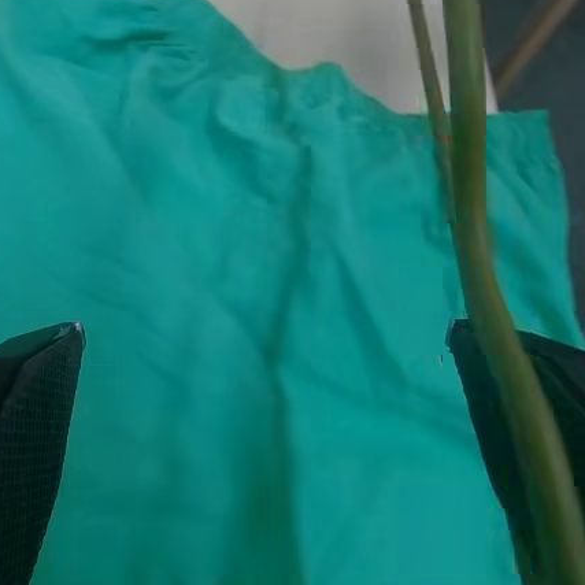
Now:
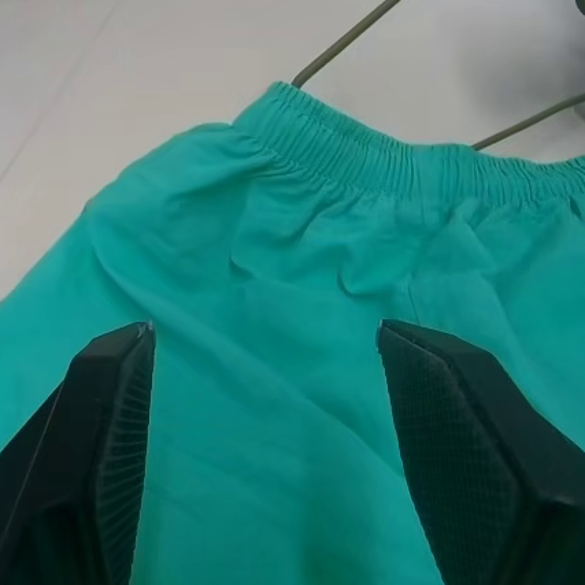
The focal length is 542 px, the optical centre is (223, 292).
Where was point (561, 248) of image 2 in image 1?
[391, 167]
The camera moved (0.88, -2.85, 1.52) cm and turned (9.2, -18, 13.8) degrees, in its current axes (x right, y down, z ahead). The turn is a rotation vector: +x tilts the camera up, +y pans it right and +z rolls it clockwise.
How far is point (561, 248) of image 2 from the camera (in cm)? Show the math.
Same point in image 1: (391, 167)
Lens distortion: small
Without the rotation = (391, 167) rotated by (-9.2, 18, -13.8) degrees = (563, 181)
Parallax in y = 181 − 248 = -67 px
Pixels from centre = 181 − 292 = -111 px
Depth = (focal length × move down − pixels from centre × move ahead) / parallax = (542 × (-2.85) − (-111) × 1.52) / (-67) = (-1544.7 − (-168.72)) / (-67) = -1375.98 / (-67) = 20.5 cm
